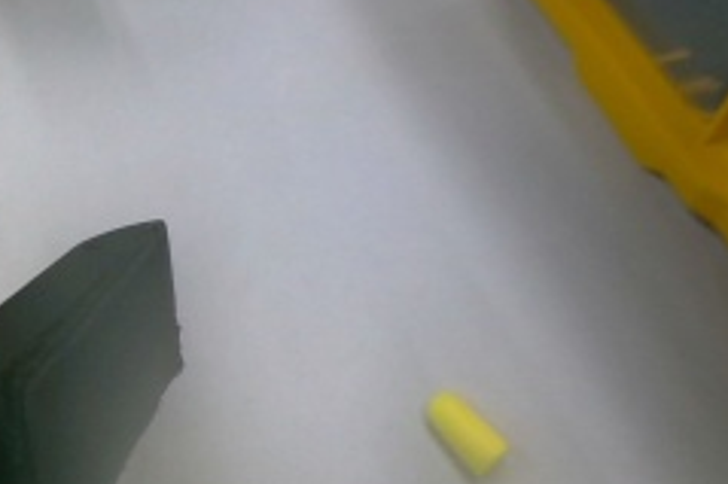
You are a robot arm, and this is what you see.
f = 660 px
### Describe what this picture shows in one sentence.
A small yellow cylinder lies on a plain whitish surface, with a dark gripper finger at the left and part of a yellow-edged object in the top right corner.

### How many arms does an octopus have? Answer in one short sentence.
An octopus has eight arms.

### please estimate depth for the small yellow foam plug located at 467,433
18.1 cm

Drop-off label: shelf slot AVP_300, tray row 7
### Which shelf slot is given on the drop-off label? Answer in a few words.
Slot AVP_300

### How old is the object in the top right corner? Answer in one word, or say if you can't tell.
Unknown

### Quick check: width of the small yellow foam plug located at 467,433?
1.4 cm

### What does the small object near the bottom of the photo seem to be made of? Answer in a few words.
Soft foam, it seems

